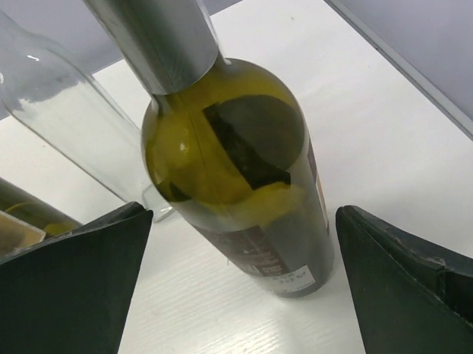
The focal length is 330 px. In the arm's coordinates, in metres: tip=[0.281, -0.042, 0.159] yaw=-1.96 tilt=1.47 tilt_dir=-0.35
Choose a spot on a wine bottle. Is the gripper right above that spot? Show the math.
Wine bottle: pixel (228, 145)
Going straight down, the gripper lands at: (241, 210)
Gap right in the image: about 0.009 m, after correcting for the viewing angle (in raw pixels, the point is left of the landing spot)
Gap up in the image: about 0.005 m
Image right, in the arm's axes = (cos(yaw), sin(yaw)) = (cos(-1.96), sin(-1.96)) = (-0.379, -0.925)
Image up, in the arm's axes = (-sin(yaw), cos(yaw)) = (0.925, -0.379)
Move = gap right * image right + gap up * image up = 0.009 * (-0.379, -0.925) + 0.005 * (0.925, -0.379) = (0.001, -0.010) m
Goal = tip + move = (0.281, -0.042) + (0.001, -0.010) = (0.282, -0.052) m
Distance to move = sqrt(0.001^2 + (-0.010)^2) = 0.010 m
Lined up (within 0.02 m)? 0.010 < 0.02, so yes
